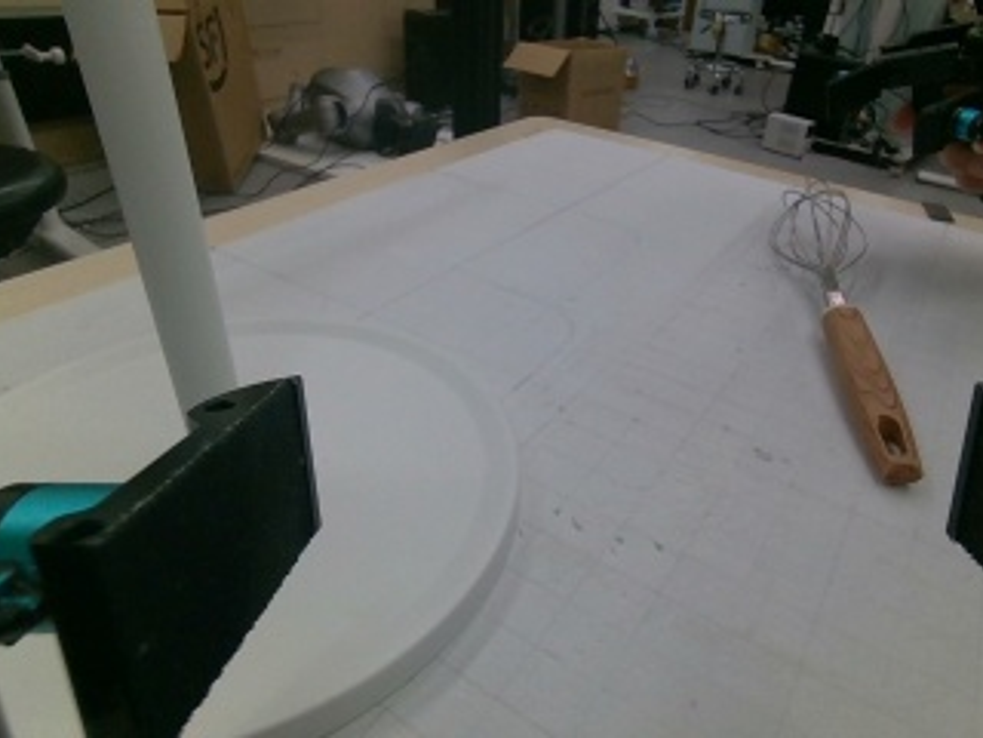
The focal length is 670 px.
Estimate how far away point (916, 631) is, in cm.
21.8
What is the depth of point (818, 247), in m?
0.512
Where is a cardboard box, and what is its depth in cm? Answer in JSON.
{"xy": [572, 69], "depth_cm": 251.9}
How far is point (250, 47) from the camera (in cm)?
226.7
